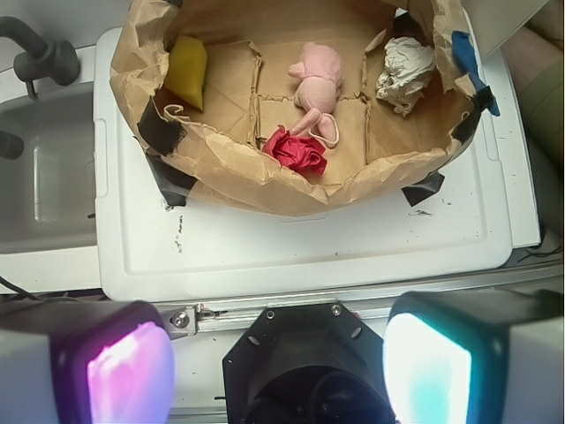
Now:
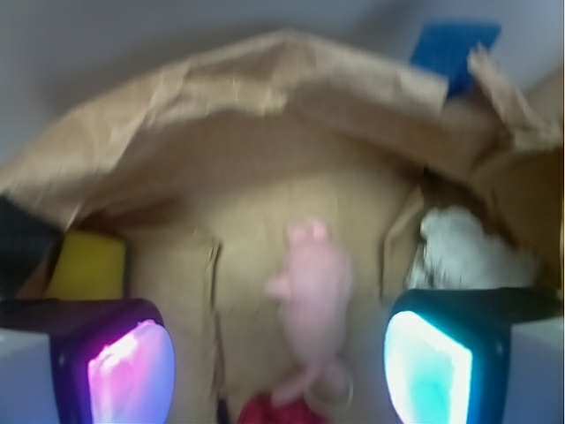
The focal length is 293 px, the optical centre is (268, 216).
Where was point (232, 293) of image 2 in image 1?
[268, 88]
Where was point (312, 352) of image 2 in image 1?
[313, 99]
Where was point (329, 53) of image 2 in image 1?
out of view
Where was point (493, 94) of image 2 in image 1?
out of view
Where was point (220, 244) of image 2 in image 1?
[263, 61]
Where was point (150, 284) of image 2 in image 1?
[219, 80]
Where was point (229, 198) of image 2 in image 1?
[270, 36]
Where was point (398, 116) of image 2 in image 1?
out of view
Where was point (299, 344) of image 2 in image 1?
[306, 95]
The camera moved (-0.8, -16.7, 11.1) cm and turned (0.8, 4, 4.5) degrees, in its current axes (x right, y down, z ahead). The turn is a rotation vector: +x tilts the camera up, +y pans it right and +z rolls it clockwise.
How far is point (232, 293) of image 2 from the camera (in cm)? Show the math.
In image 1: (268, 88)
Lens distortion: small
Without the rotation = (268, 88) rotated by (-0.8, -4, -4.5) degrees = (238, 94)
Shift in y = 94 − 293 = -199 px
Pixels from centre = 94 − 216 = -122 px
Depth = (focal length × move down − pixels from centre × move ahead) ÷ shift = (293 × (-16.7) − (-122) × 11.1) ÷ (-199) = (-4893.1 − (-1354.2)) ÷ (-199) = -3538.9 ÷ (-199) = 17.8 cm
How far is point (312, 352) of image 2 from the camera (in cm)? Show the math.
In image 1: (313, 99)
Lens distortion: small
Without the rotation = (313, 99) rotated by (-0.8, -4, -4.5) degrees = (283, 102)
Shift in y = 102 − 352 = -250 px
Pixels from centre = 102 − 216 = -114 px
Depth = (focal length × move down − pixels from centre × move ahead) ÷ shift = (293 × (-16.7) − (-114) × 11.1) ÷ (-250) = (-4893.1 − (-1265.4)) ÷ (-250) = -3627.7 ÷ (-250) = 14.5 cm
